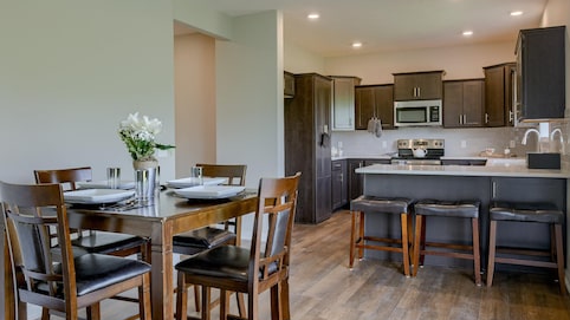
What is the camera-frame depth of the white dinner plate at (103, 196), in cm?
187.0
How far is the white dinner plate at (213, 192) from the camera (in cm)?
195.7
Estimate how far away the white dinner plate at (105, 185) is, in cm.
244.5
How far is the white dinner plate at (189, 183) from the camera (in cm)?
244.6
